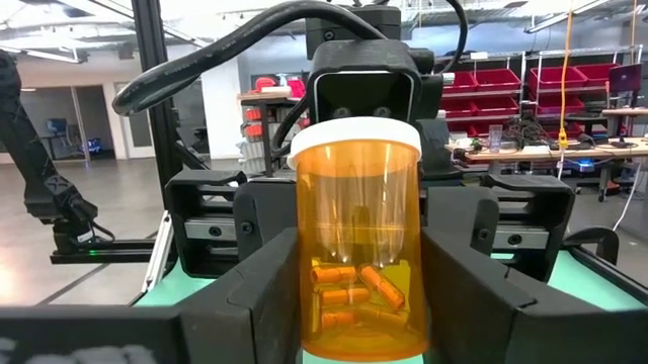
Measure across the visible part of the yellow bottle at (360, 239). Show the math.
True size ≈ 3.5 cm
Endpoints: (299, 242), (419, 237)
Apparent size = √((419 - 299)² + (242 - 237)²) = 120 px
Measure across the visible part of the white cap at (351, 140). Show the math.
True size ≈ 3.9 cm
Endpoints: (291, 145), (419, 135)
Apparent size = √((419 - 291)² + (145 - 135)²) = 128 px
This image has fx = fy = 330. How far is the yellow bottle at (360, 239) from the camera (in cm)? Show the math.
Distance = focal length × true size / apparent size = 330 × 3.5 / 120 = 9.6 cm
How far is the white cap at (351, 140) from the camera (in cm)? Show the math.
Distance = focal length × true size / apparent size = 330 × 3.9 / 128 = 10.1 cm
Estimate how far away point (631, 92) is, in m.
3.38
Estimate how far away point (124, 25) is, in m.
4.54
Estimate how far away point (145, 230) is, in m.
3.23
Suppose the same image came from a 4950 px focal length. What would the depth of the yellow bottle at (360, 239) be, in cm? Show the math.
Distance = focal length × true size / apparent size = 4950 × 3.5 / 120 = 144.4 cm
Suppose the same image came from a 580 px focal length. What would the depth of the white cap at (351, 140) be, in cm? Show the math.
Distance = focal length × true size / apparent size = 580 × 3.9 / 128 = 17.7 cm
